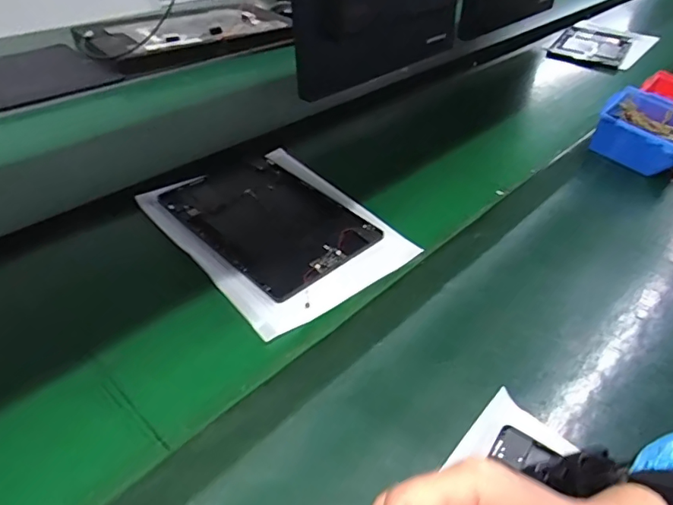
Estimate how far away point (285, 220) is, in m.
0.591
